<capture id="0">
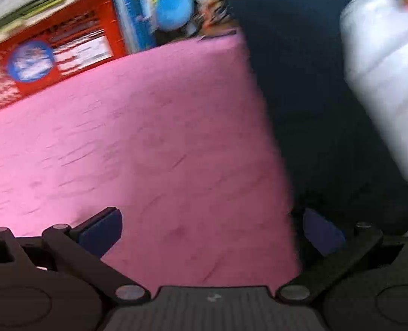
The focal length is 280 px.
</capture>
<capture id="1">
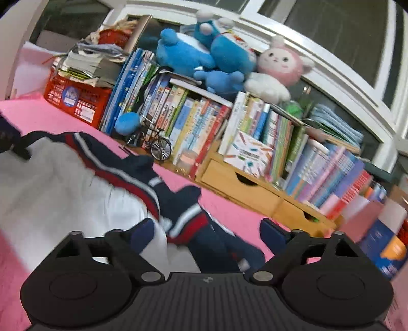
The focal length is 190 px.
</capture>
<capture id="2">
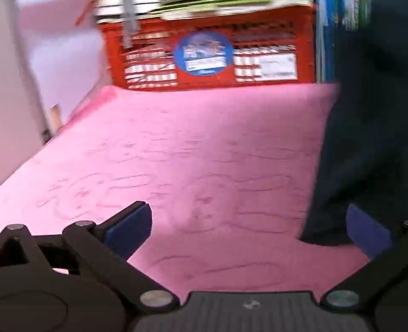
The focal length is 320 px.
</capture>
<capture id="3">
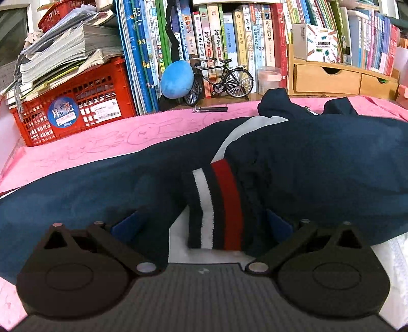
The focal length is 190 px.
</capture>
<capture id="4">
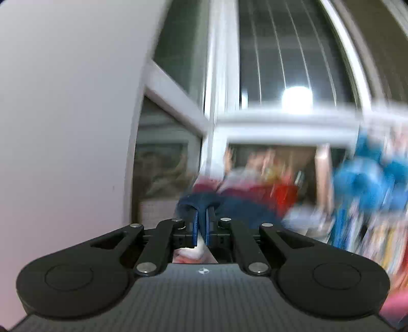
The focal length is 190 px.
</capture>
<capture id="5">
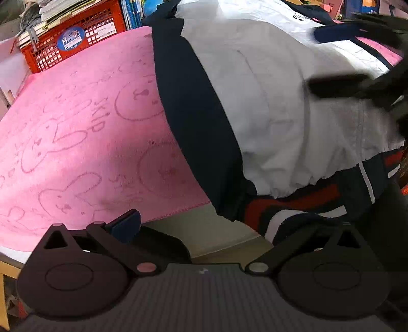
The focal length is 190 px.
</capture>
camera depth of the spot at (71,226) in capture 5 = 18 cm
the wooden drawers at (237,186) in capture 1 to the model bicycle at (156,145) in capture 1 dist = 26 cm
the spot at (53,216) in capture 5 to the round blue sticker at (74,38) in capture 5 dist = 55 cm
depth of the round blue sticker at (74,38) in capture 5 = 39 cm
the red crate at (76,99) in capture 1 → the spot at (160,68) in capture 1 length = 31 cm
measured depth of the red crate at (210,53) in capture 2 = 49 cm
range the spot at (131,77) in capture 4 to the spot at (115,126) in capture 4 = 9 cm
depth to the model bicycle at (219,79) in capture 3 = 38 cm
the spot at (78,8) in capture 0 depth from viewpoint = 38 cm
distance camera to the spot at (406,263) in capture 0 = 6 cm
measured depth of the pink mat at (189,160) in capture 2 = 33 cm
